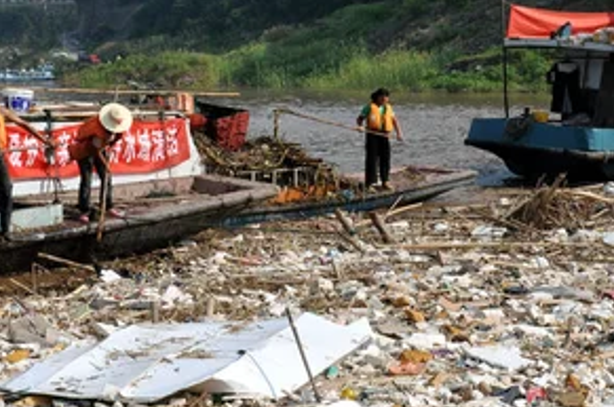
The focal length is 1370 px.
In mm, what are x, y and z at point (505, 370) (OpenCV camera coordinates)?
(1226, 1031, 8440)

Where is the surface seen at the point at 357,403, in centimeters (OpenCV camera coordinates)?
(28, 112, 757)

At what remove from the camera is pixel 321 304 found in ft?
34.8

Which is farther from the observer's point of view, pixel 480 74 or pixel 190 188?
pixel 480 74

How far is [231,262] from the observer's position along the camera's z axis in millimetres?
13341

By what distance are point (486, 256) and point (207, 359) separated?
5290mm

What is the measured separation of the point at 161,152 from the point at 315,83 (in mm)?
41627

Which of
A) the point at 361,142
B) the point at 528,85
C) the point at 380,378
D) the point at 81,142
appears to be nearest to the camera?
the point at 380,378

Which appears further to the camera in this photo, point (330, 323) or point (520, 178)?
point (520, 178)

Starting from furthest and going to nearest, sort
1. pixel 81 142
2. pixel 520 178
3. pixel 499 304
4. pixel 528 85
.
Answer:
pixel 528 85
pixel 520 178
pixel 81 142
pixel 499 304

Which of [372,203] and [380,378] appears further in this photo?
[372,203]

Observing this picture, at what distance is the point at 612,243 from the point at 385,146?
4.44 metres

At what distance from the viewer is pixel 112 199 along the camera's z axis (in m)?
14.7

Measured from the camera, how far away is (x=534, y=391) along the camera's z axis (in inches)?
309

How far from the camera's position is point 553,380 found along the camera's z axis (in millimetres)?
8171

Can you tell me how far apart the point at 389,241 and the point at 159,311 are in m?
4.06

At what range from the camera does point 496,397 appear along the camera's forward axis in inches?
309

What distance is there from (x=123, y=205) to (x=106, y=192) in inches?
42.9

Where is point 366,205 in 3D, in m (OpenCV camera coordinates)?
(0.72, 0.03, 16.60)

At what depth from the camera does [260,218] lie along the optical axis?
15.7 m

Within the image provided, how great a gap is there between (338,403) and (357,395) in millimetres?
426

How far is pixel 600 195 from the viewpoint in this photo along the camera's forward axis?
53.3 feet

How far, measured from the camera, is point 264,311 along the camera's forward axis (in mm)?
10539
